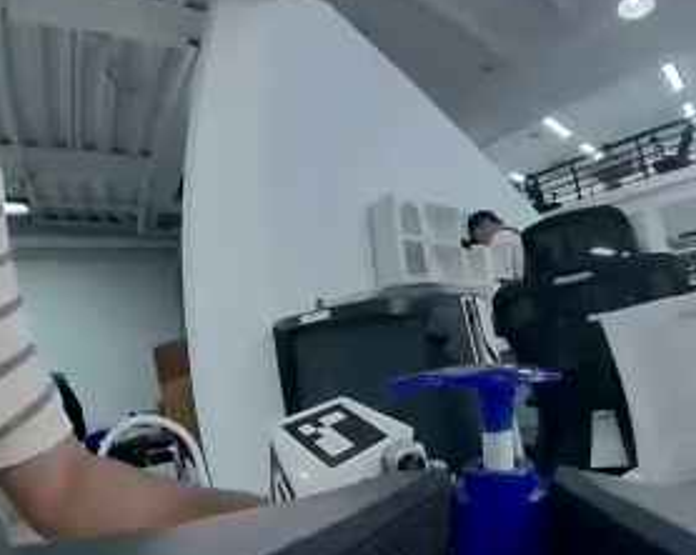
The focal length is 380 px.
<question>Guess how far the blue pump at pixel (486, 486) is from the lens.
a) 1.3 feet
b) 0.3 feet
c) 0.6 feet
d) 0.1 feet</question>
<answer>b</answer>
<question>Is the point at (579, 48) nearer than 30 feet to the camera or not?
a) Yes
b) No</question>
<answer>a</answer>
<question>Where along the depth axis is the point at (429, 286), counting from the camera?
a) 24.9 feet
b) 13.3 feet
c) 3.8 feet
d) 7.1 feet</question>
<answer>c</answer>
